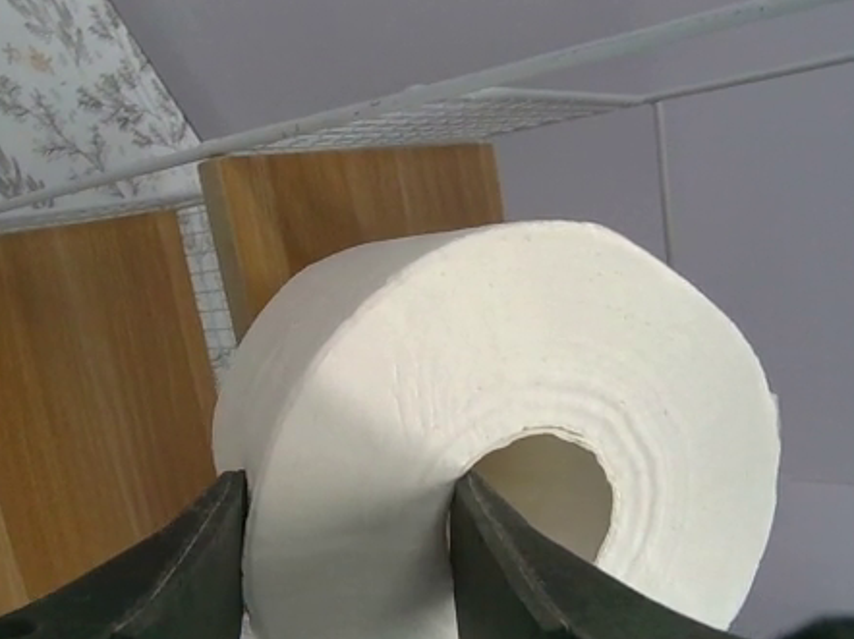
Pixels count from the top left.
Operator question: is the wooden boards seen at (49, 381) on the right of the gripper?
No.
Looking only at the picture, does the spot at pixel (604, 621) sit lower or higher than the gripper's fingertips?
Lower.
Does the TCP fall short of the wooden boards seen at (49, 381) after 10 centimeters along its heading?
Yes.
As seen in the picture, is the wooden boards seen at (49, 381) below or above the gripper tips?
Above.
